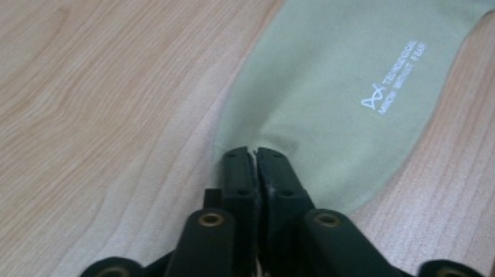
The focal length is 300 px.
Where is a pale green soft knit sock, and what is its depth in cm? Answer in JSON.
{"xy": [339, 82], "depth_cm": 11.0}
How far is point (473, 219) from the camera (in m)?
0.103
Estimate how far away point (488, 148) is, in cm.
11.2
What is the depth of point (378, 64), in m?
0.118
